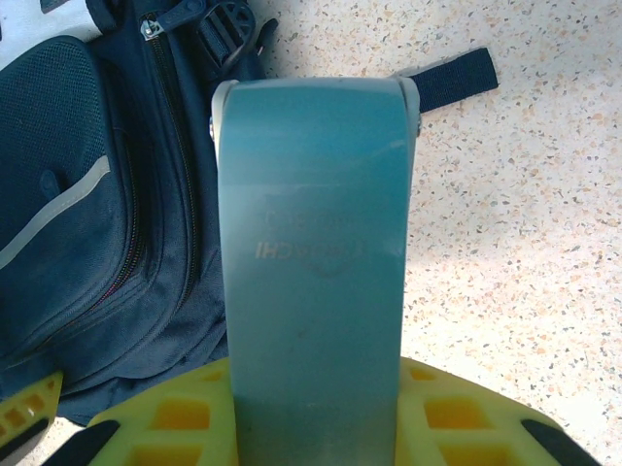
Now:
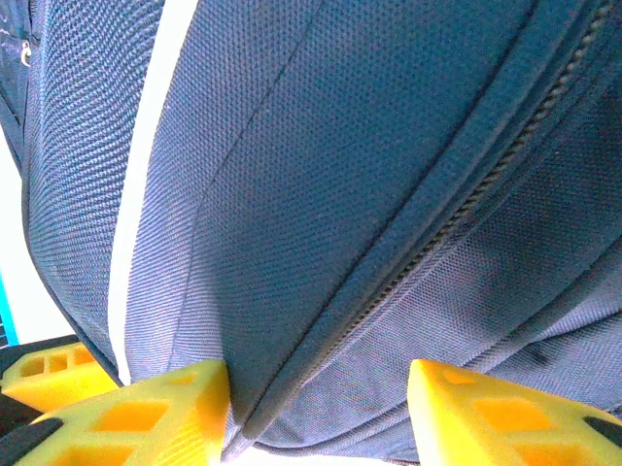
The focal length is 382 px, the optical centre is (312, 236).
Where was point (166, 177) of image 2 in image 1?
out of view
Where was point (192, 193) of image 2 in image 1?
out of view
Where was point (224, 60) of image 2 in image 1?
out of view
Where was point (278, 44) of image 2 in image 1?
out of view
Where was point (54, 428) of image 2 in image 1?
on the gripper
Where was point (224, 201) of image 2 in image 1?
out of view
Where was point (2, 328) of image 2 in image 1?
out of view
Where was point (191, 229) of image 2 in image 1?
out of view
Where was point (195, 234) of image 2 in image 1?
out of view
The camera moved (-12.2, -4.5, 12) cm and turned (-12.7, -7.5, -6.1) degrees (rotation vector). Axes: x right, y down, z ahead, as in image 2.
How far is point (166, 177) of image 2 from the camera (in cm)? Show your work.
Match in image 1: out of view, so can't triangulate
Depth by eye ≈ 9.5 cm
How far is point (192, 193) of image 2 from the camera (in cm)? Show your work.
Match in image 1: out of view, so can't triangulate
Depth by eye ≈ 9.1 cm
